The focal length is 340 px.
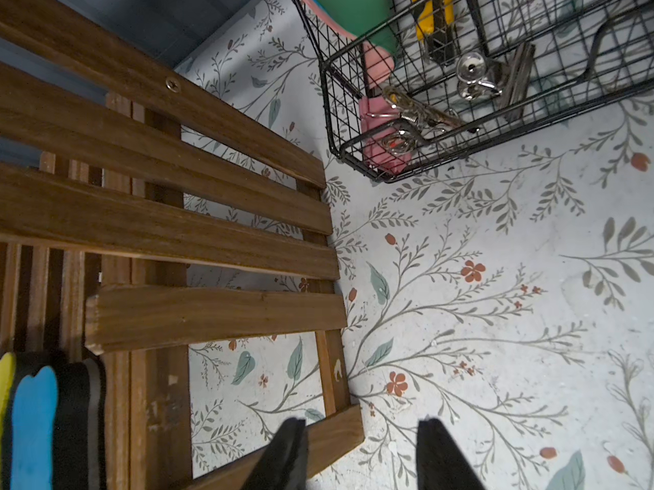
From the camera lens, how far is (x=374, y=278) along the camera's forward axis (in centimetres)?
26.1

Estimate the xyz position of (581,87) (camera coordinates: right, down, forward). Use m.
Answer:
(0.158, -0.091, 0.195)

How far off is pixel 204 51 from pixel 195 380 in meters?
0.359

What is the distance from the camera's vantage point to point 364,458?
9.66 inches

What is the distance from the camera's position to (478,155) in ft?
0.747

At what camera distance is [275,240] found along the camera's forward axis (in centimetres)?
22.6

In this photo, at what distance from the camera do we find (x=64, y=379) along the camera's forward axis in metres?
0.155

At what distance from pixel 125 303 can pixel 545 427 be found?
0.725 feet

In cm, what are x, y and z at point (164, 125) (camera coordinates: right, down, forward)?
(-8.3, -5.8, 18.9)

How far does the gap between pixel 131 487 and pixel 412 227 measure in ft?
0.661

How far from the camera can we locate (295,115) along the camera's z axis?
0.333m

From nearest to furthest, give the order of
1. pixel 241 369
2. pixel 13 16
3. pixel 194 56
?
pixel 13 16 < pixel 241 369 < pixel 194 56

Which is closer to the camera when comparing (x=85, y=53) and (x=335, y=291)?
(x=85, y=53)

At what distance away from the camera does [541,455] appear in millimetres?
184

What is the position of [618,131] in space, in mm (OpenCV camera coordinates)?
(171, -62, 182)

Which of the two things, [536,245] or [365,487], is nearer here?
[536,245]

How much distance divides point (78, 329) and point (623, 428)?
0.282 m

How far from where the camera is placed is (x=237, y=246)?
0.649 feet

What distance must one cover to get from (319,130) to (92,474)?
0.261 m

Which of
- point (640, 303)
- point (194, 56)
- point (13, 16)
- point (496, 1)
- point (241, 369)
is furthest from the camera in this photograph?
point (194, 56)

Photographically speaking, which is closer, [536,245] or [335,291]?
[536,245]

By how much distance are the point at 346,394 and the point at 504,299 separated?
13.1cm

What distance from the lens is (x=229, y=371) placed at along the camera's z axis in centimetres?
33.7
